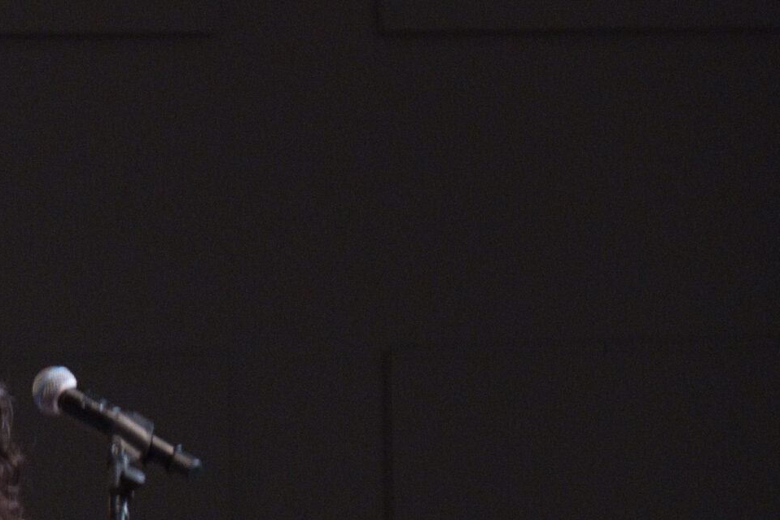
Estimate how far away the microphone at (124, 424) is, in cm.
901.0
